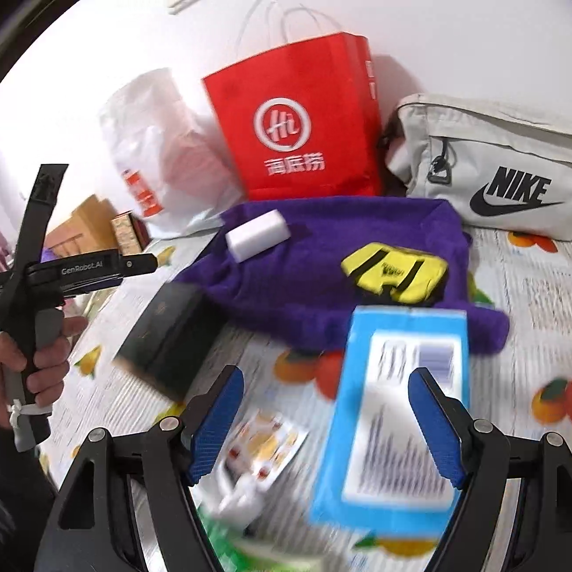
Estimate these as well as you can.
[request] How much distance separates the camera from the blue box? [cm]
[reply] 14.9 centimetres
[request] Camera-to-red bag at x=298, y=119 range? [cm]
[reply] 30.8 centimetres
[request] Tell me how far it is between the grey Nike bag at x=505, y=176 and the white sponge at x=257, y=235. [cm]
[reply] 33.7 centimetres
[request] Given the yellow pouch and the purple cloth, return the one closer to the camera.
[reply] the yellow pouch
[request] real length of the white sponge? [cm]
[reply] 8.7 centimetres
